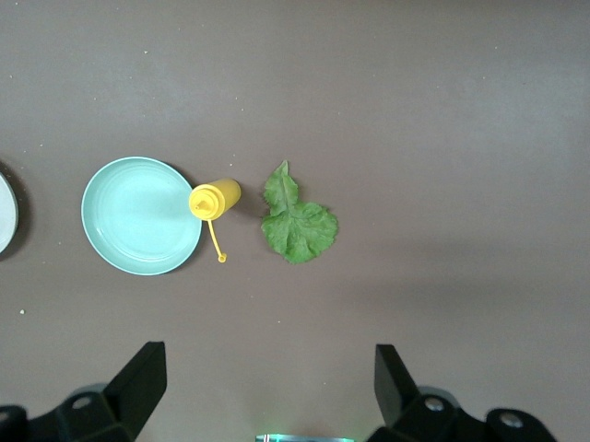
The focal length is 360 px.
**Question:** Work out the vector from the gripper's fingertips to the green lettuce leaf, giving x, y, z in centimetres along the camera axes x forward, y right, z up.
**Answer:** 43.6, 1.5, 4.8

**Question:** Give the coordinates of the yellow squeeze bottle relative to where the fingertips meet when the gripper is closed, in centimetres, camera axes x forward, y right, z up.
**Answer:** 28.7, -9.4, 9.0

